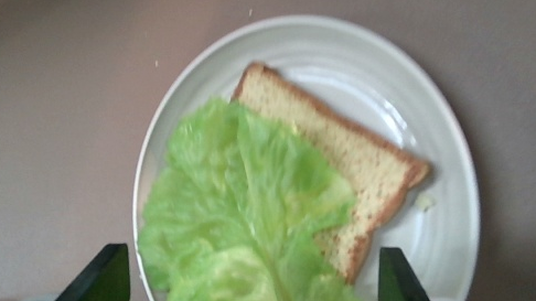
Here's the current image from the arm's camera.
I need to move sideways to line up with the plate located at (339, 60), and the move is 4.1 centimeters right.
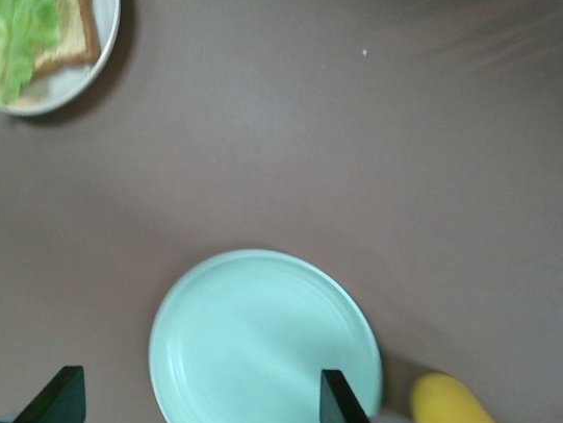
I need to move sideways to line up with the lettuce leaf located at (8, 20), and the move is 21.1 centimeters left.
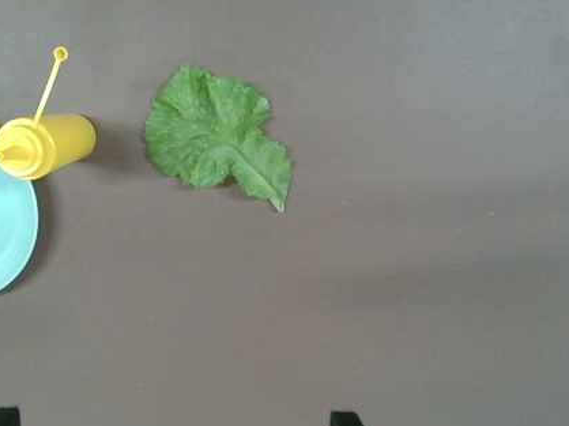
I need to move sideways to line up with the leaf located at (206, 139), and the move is 0.6 centimeters right.
